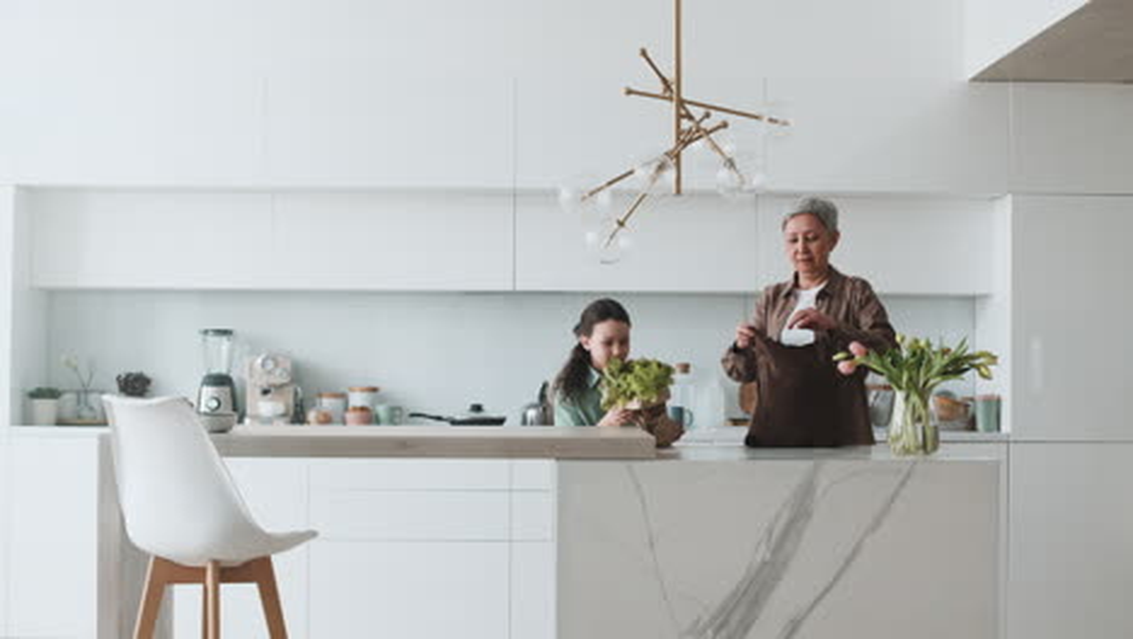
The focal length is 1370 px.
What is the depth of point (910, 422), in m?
3.156
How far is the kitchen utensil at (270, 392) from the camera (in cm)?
554.7
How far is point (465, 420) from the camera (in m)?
5.445
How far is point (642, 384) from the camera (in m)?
3.363
